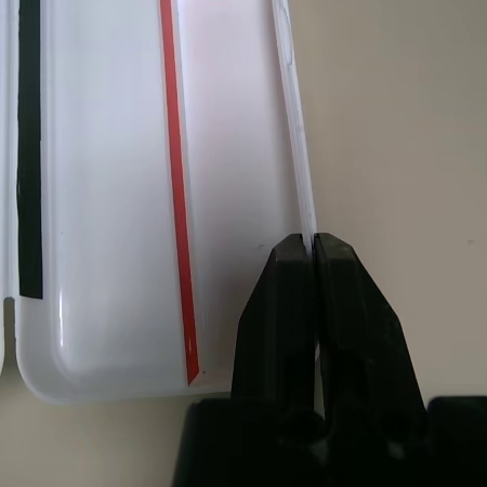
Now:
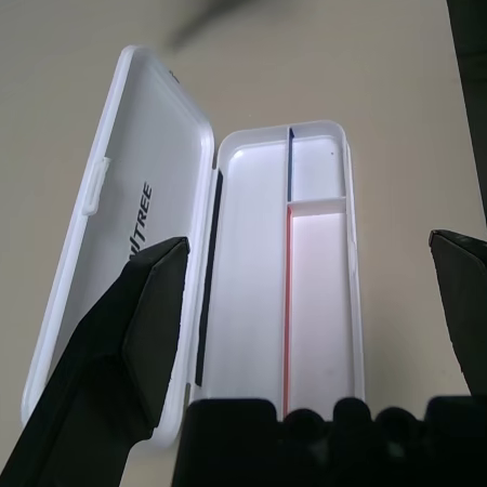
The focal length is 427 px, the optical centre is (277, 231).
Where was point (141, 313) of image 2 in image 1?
on the gripper
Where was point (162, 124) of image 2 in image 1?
out of view
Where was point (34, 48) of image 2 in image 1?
out of view
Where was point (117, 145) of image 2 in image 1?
out of view
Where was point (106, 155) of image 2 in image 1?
out of view
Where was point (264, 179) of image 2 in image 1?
out of view
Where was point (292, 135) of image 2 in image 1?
out of view
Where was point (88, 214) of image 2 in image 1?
out of view
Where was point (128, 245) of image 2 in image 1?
out of view
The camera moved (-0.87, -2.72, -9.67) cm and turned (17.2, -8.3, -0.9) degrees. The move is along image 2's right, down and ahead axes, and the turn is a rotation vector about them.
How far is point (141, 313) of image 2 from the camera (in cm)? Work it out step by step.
In image 1: it moves with the camera, so can't triangulate
Estimated depth: about 8.6 cm
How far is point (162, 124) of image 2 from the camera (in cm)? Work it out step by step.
In image 1: out of view, so can't triangulate
Estimated depth: about 23.9 cm
